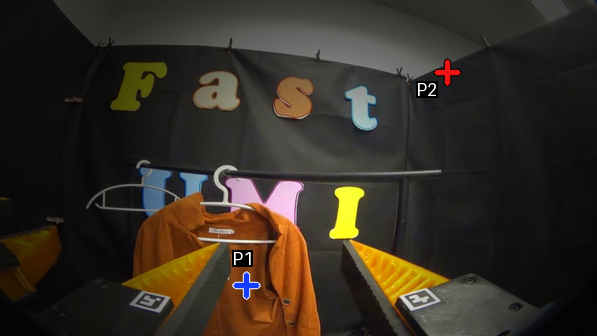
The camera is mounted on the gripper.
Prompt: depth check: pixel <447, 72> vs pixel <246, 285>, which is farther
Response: Pixel <447, 72>

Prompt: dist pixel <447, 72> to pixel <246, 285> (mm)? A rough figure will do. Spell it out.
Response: One thousand five hundred twenty-eight millimetres

